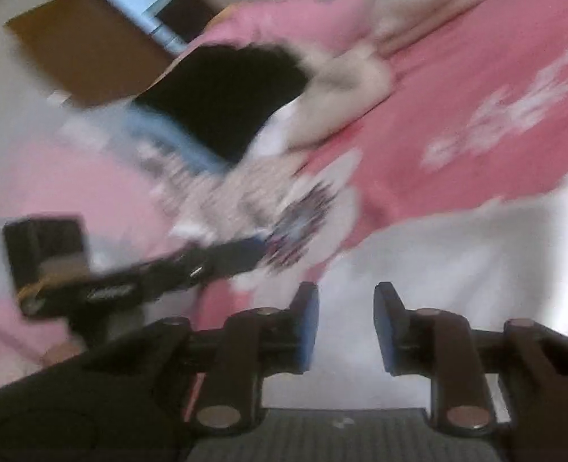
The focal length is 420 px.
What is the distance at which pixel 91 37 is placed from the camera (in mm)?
2400

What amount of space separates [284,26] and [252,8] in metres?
0.123

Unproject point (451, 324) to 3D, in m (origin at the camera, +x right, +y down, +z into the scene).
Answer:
(0.037, 0.021, 0.088)

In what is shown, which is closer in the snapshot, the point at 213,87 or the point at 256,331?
the point at 256,331

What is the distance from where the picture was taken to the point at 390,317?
10.0cm

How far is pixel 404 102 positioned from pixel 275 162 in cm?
21.3

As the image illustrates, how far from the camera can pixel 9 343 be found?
453 millimetres

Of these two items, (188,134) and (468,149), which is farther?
(188,134)

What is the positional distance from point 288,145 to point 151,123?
245 mm

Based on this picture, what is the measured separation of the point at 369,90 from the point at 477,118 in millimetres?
241

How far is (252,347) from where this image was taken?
82mm

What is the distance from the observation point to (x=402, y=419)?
2.33 inches

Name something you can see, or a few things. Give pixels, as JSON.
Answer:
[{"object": "white garment", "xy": [483, 259]}]

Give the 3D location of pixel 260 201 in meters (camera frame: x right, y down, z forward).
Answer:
(-0.034, -0.041, 0.596)

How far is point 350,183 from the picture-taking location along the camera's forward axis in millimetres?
467

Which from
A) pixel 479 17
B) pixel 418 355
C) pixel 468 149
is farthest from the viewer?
pixel 479 17

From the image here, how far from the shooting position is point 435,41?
514 mm

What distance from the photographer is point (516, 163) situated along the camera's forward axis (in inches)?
9.79
